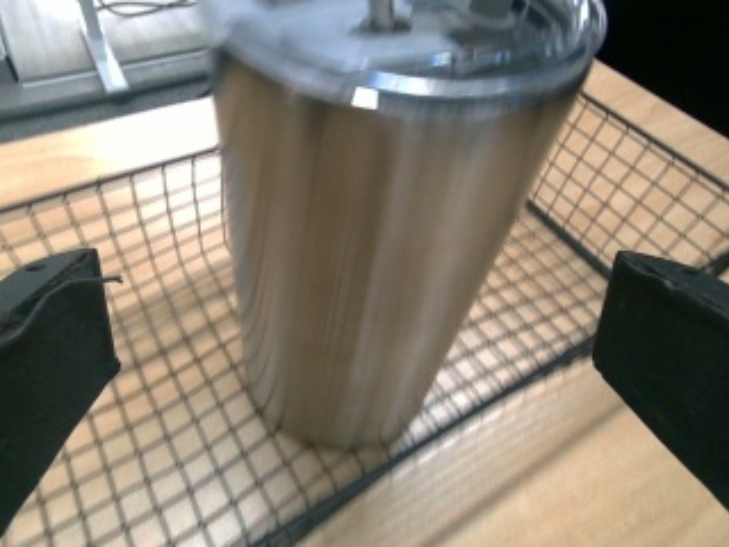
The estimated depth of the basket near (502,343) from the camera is 26.9 cm.
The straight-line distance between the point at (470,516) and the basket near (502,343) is 9.1 cm.
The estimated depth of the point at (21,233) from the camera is 27.6 cm.
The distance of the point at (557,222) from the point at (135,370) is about 26.8 cm.
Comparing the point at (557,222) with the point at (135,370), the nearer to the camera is the point at (135,370).
